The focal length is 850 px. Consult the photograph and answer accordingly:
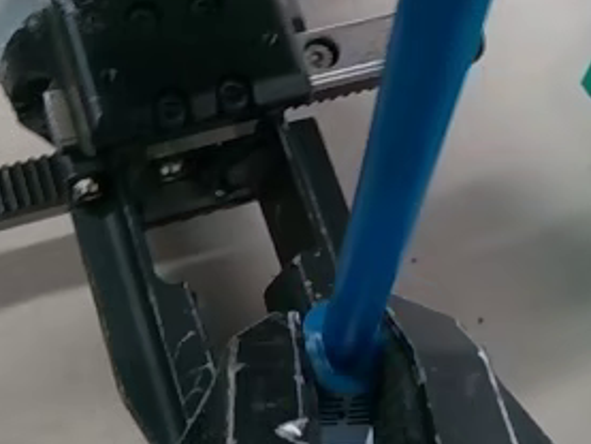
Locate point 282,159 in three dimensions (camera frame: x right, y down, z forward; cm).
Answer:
(-0.2, -1.1, 14.9)

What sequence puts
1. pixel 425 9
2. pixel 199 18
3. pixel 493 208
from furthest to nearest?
pixel 493 208, pixel 199 18, pixel 425 9

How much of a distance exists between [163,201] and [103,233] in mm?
23

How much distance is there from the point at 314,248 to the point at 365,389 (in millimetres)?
59

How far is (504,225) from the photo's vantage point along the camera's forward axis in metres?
0.184

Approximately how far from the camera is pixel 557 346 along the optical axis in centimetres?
16.9

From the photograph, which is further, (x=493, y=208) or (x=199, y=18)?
(x=493, y=208)

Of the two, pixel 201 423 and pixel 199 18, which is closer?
pixel 201 423

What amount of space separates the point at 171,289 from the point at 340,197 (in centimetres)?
3.5

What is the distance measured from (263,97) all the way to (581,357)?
8.3cm

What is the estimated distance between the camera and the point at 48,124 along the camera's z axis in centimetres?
14.5

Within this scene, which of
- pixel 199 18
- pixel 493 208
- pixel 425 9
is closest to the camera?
pixel 425 9

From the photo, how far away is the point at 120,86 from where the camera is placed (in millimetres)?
128

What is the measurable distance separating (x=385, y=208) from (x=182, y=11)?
7.3cm

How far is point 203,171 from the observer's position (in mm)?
153

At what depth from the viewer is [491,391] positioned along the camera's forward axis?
2.94 inches

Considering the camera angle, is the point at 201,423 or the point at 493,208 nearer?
the point at 201,423

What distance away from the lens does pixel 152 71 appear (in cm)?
13.0

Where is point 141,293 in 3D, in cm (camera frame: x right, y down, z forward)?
(-2.4, 1.1, 13.0)

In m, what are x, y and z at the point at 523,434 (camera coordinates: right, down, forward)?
(0.019, 0.018, 0.070)

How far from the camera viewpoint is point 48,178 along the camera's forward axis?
0.495ft

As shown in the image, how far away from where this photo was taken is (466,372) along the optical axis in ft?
0.253

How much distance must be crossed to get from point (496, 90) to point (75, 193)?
0.366ft
